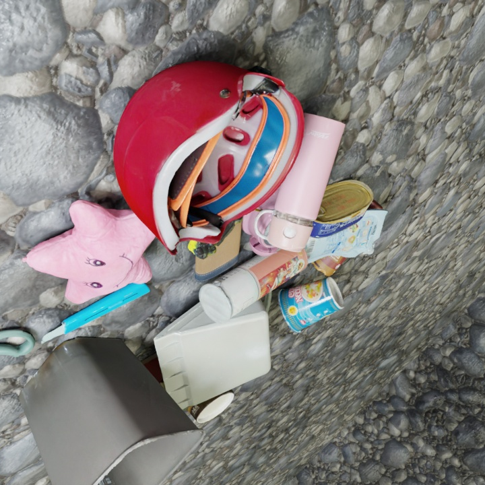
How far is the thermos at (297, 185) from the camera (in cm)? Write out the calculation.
Opposite edges: (322, 116), (275, 248)
Actual span across the line of sight: about 20.5 cm
Span in pixels = sqrt((322 - 275)^2 + (248 - 116)^2) = 140 px
Focal length: about 620 px
Distance = focal length * actual span / span in pixels = 620 * 20.5 / 140 = 90.8 cm
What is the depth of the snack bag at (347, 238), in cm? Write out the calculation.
Opposite edges: (306, 253), (387, 213)
Actual span across the line of sight: about 17.1 cm
Span in pixels = sqrt((387 - 306)^2 + (253 - 213)^2) = 90 px
Distance = focal length * actual span / span in pixels = 620 * 17.1 / 90 = 117.8 cm
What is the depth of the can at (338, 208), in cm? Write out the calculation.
Opposite edges: (311, 236), (371, 190)
Actual span across the line of sight: about 13.7 cm
Span in pixels = sqrt((371 - 311)^2 + (236 - 190)^2) = 76 px
Distance = focal length * actual span / span in pixels = 620 * 13.7 / 76 = 111.8 cm
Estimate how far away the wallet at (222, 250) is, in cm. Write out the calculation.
Opposite edges: (195, 276), (241, 233)
Actual span across the line of sight: about 10.2 cm
Span in pixels = sqrt((241 - 195)^2 + (276 - 233)^2) = 63 px
Distance = focal length * actual span / span in pixels = 620 * 10.2 / 63 = 100.4 cm
